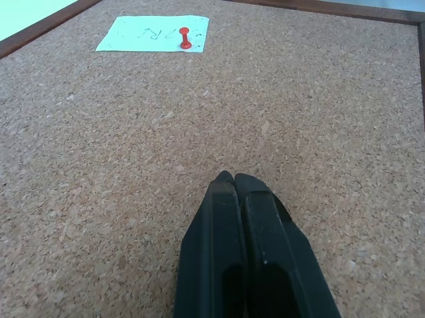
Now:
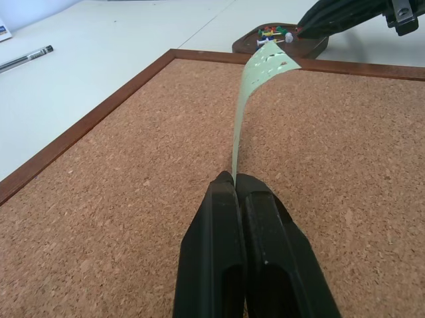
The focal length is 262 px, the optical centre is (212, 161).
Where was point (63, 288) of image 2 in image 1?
out of view
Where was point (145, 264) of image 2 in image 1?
[55, 165]
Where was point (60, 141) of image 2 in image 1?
out of view
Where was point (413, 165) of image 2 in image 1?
[335, 87]
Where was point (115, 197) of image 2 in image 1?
[34, 109]
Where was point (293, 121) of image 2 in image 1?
[232, 47]
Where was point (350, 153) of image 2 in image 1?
[279, 76]
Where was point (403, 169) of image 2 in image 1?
[325, 91]
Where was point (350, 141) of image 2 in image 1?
[283, 66]
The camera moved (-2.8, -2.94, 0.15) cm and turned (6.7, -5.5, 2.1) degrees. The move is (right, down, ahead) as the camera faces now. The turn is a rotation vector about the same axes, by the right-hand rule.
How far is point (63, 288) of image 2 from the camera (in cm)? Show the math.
Match in image 1: out of view, so can't triangulate
Estimated depth ≈ 11.7 cm
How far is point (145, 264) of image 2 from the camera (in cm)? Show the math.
Match in image 1: (55, 165)
Lens distortion: small
Without the rotation = (55, 165) rotated by (-6.7, 5.5, -2.1) degrees = (87, 200)
Parallax in y = 200 - 264 = -64 px
Pixels from centre = 200 - 161 = 39 px
Depth = (focal length * move down - pixels from centre * move ahead) / parallax = (262 * (-2.94) - 39 * 0.15) / (-64) = (-770.28 - 5.85) / (-64) = -776.13 / (-64) = 12.1 cm
